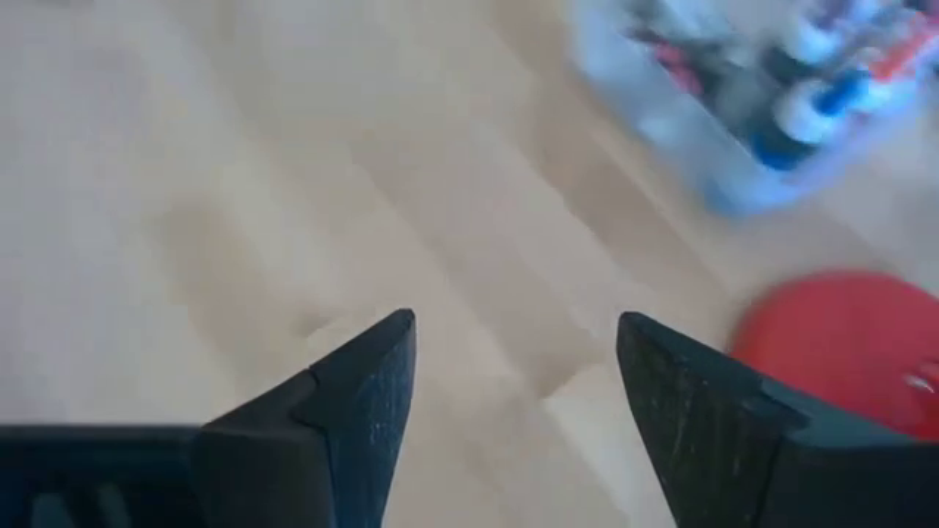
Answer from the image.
Relative to where the jaws point in the wrist view, the tub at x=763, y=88 is five centimetres up.
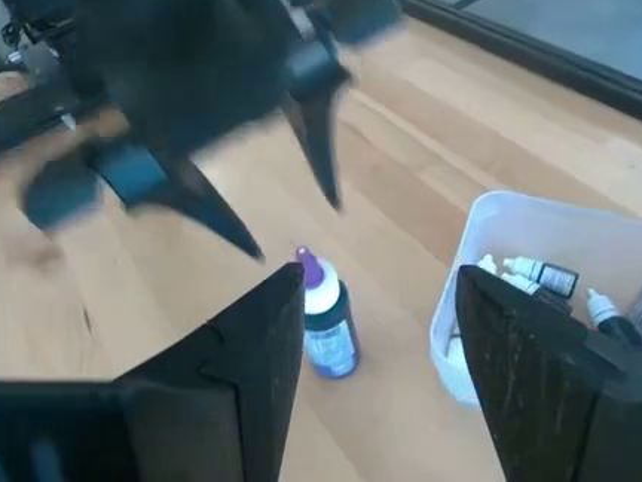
Relative to where the jaws point in the wrist view, the bottle is nine centimetres down.
